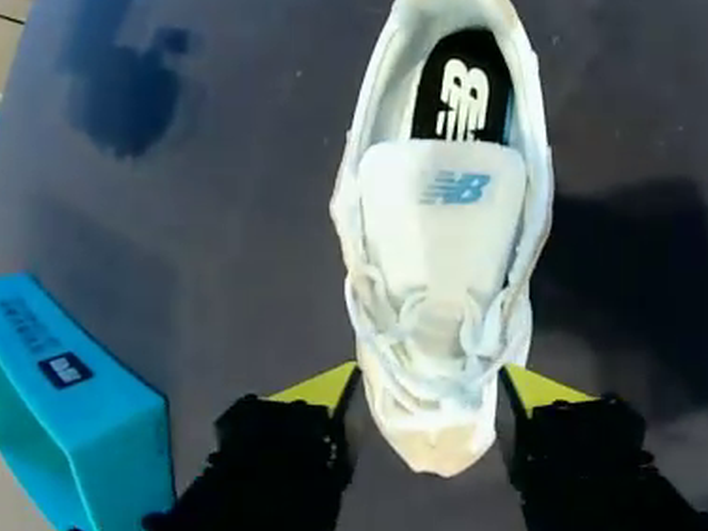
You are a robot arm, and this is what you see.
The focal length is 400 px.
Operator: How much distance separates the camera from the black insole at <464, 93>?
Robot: 19.2 centimeters.
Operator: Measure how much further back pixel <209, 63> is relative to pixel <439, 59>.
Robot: 12.3 centimeters.
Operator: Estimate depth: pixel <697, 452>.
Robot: 20.8 centimeters.
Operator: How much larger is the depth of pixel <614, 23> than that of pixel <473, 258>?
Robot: 2.8 centimeters.
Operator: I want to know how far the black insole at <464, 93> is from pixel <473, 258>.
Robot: 9.3 centimeters.
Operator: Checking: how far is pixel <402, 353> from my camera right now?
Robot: 19.1 centimeters.
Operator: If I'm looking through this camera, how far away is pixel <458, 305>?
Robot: 17.3 centimeters.
